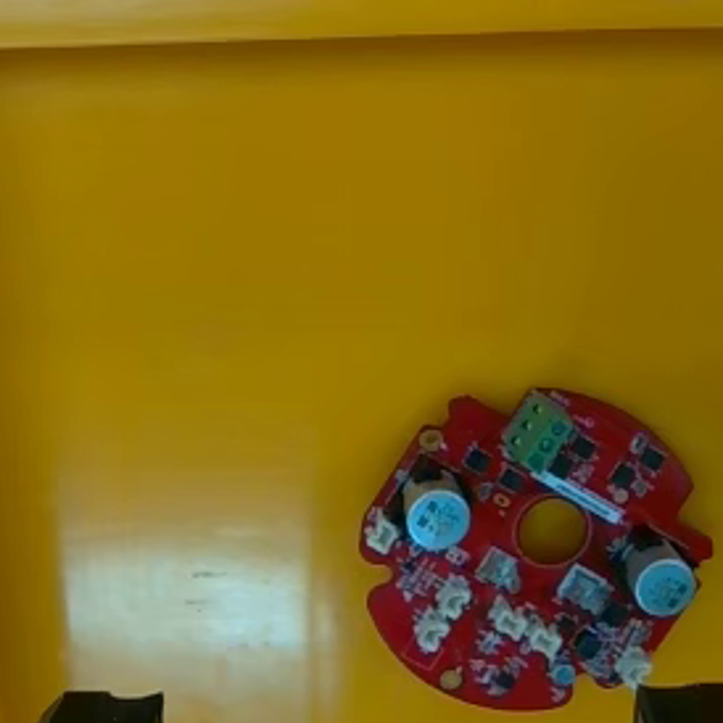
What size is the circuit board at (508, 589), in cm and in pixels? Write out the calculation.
Physical span: about 9.0 cm
Endpoints: (449, 695), (610, 408)
Span in the image = sqrt((610 - 449)^2 + (695 - 408)^2) = 329 px
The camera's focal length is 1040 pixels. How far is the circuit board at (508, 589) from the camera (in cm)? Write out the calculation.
Distance from the camera = focal length * physical span / span in the image = 1040 * 9.0 / 329 = 28.4 cm
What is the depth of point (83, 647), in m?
0.294
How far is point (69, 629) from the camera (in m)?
0.292
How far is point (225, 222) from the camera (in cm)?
25.5
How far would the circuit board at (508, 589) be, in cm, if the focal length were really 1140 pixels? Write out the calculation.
Distance from the camera = focal length * physical span / span in the image = 1140 * 9.0 / 329 = 31.2 cm
